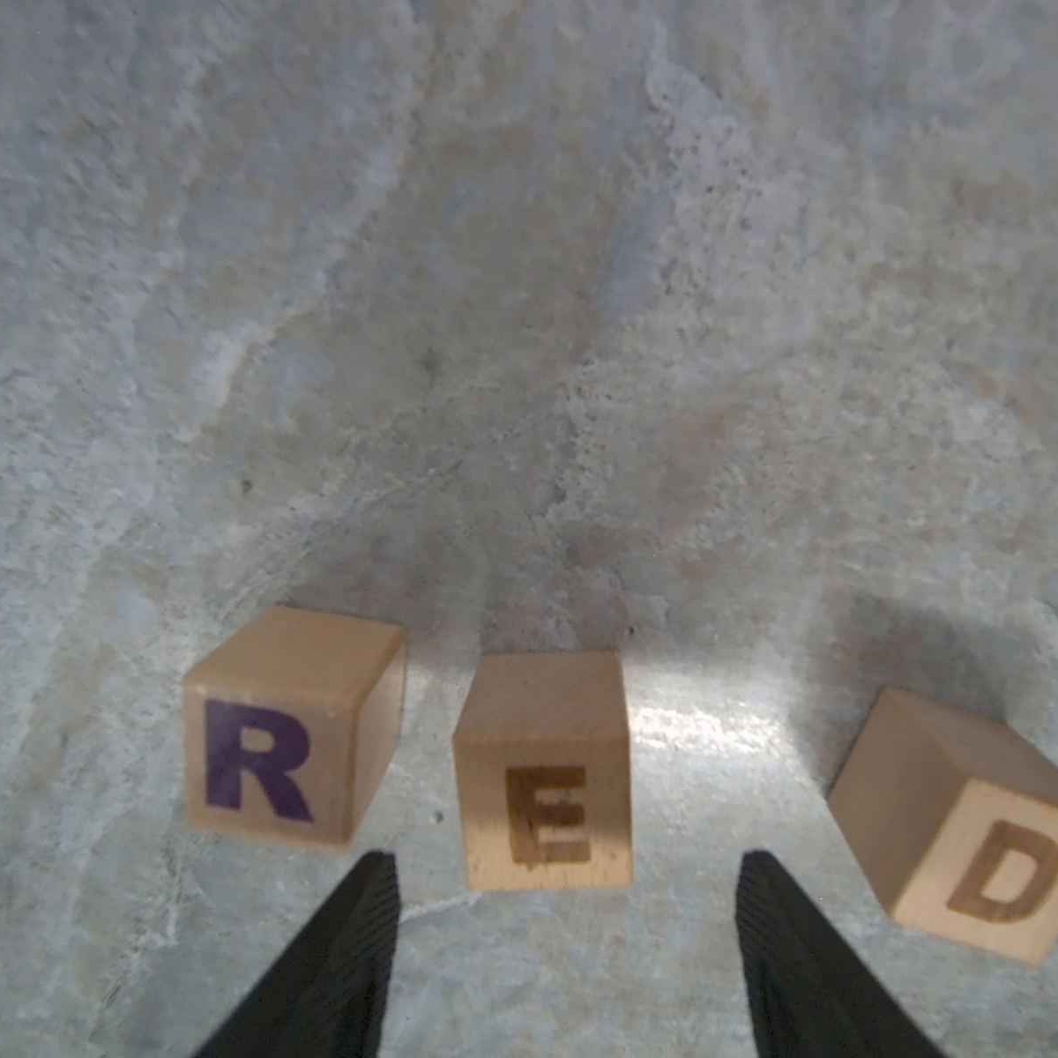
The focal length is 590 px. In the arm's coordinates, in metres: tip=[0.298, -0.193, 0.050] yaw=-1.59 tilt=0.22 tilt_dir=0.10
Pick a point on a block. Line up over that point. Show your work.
Block: pixel (979, 839)
Going straight down, the gripper lands at: (571, 841)
Offset right in the picture ≈ 0.070 m
Offset up in the picture ≈ 0.001 m
Picture right, in the arm's axes = (cos(yaw), sin(yaw)) = (cos(-1.59), sin(-1.59)) = (-0.019, -1.000)
Picture up, in the arm's axes = (-sin(yaw), cos(yaw)) = (1.000, -0.019)
Move = offset right × picture right + offset up × picture up = 0.070 × (-0.019, -1.000) + 0.001 × (1.000, -0.019) = (0.000, -0.070) m
Target = tip + move = (0.298, -0.193) + (0.000, -0.070) = (0.298, -0.263) m
Length of the move = √(0.000² + (-0.070)²) = 0.070 m
Already lined up (within 0.02 m)? 0.070 ≥ 0.02, so no
